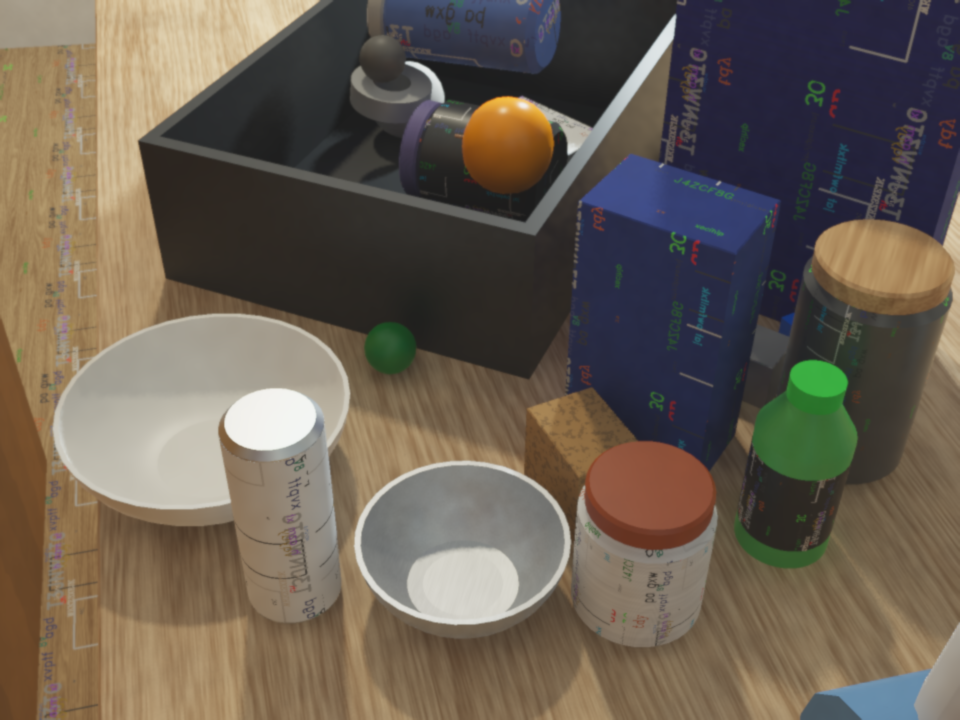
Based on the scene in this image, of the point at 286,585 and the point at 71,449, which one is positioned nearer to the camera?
the point at 286,585

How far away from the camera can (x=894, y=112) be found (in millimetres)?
738

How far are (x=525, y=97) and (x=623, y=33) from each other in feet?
0.39

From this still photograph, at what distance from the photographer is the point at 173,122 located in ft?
2.81

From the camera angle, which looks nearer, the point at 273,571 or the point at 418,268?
the point at 273,571

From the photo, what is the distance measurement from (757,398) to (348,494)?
0.28 meters

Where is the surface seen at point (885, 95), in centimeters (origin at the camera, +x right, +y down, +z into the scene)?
(25.1, -16.4, 73.6)

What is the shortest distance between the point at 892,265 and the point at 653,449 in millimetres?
177

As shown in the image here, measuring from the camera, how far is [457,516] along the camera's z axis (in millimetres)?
707

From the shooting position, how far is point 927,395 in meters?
0.81

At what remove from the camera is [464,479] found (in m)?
0.70

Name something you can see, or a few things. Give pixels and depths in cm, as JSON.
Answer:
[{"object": "ball", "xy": [390, 348], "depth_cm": 80.4}]

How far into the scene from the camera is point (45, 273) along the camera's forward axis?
2.39 meters

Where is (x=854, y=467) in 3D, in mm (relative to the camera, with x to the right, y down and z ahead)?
(230, 66, 731)

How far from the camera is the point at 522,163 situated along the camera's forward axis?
2.771ft

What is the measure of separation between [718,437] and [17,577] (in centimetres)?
120.3

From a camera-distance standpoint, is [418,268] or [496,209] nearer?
[418,268]

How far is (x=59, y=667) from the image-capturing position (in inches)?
65.69
